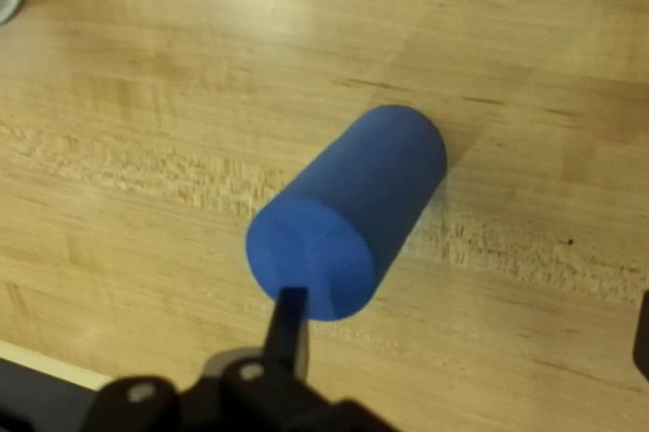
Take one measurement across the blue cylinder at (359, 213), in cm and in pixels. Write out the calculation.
Real span ≈ 3.4 cm
Edge pixels: (297, 176), (404, 240)
Apparent span = sqrt((404 - 297)^2 + (240 - 176)^2) = 125 px
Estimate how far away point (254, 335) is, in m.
0.287
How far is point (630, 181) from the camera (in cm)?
19.1
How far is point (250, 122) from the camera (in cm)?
23.2
